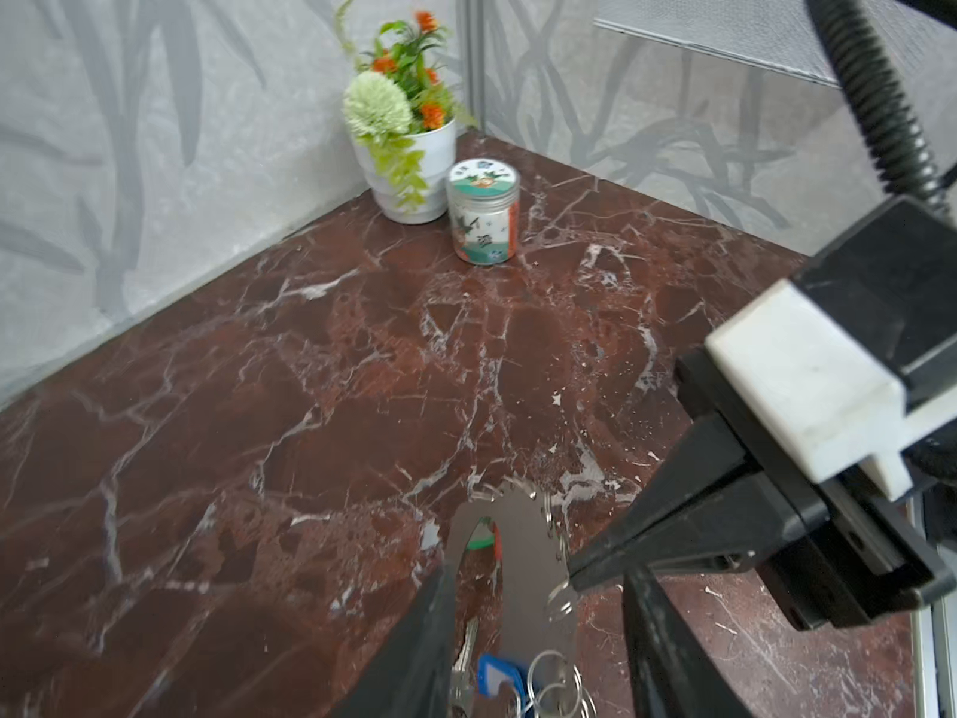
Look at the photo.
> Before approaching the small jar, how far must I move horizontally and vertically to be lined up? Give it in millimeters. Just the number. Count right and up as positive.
(-56, 48)
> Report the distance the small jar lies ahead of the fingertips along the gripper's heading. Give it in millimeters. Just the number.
427
